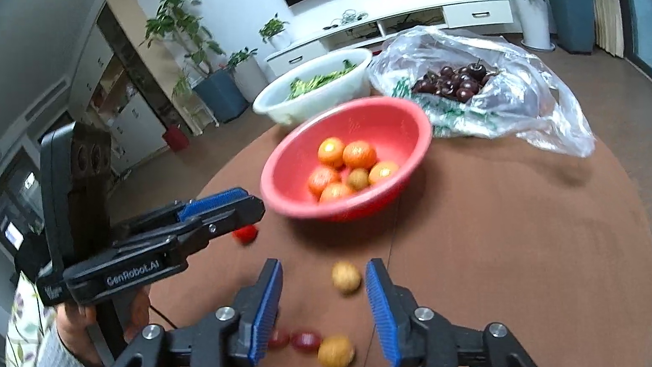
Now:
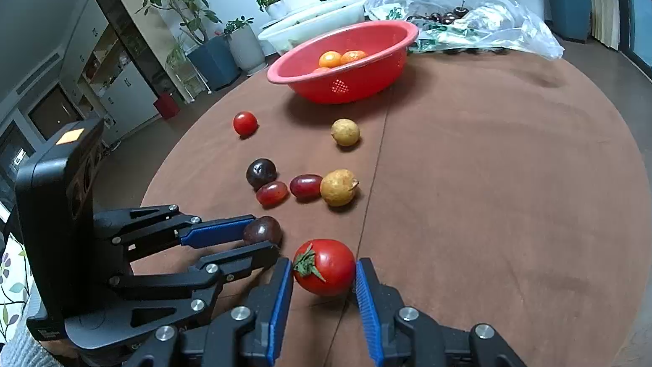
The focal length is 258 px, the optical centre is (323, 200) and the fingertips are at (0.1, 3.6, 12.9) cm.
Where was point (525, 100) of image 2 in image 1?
[546, 217]
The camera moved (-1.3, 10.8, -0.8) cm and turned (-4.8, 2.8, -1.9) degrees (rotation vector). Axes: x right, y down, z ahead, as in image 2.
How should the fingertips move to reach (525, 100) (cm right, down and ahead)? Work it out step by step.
Same point in image 1: (546, 217)
Lens distortion: too large to triangulate
Depth by eye ~ 18.7 cm
Right of the camera ~ 20.4 cm
Down from the camera ~ -10.1 cm
From the fingertips = (right, down, depth) - fingertips = (20.4, -10.1, 18.7) - (0.1, 3.6, 12.9) = (20.3, -13.7, 5.8) cm
Would closing now pinch that exact spot? no
